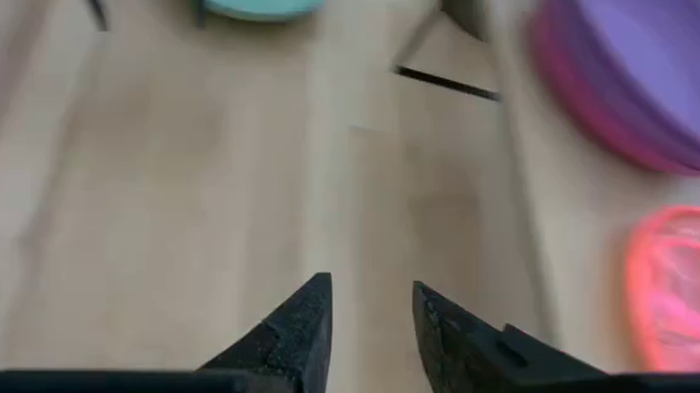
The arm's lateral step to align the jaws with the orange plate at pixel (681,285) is 7.5 inches right.
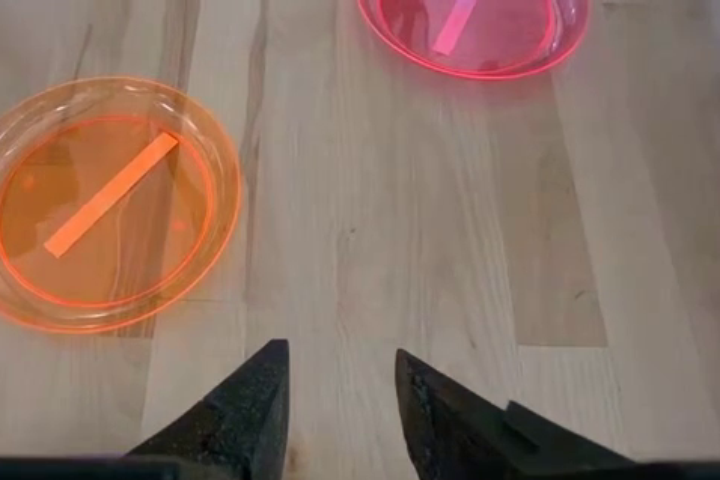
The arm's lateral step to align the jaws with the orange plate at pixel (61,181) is 5.6 inches left.
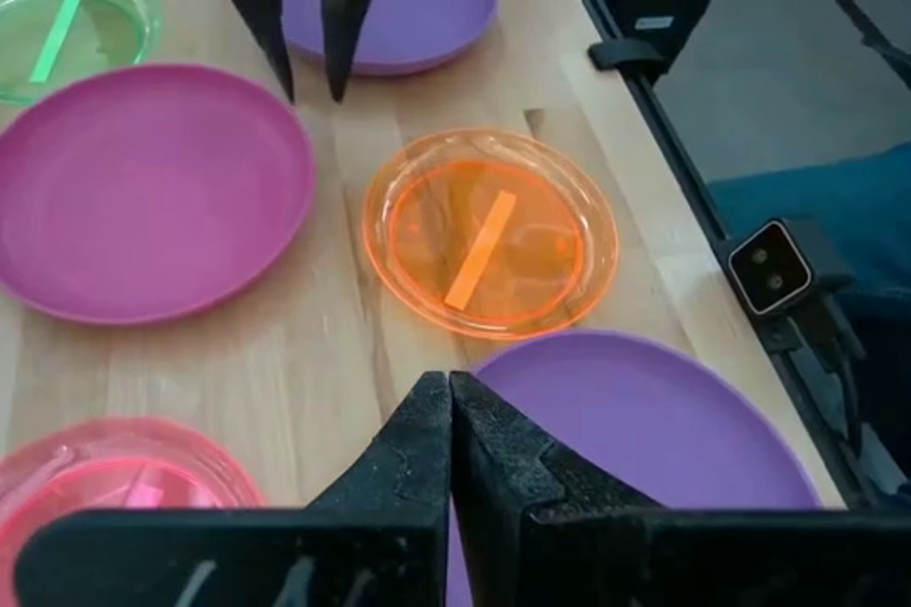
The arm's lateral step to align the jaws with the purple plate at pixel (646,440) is 4.7 inches right.
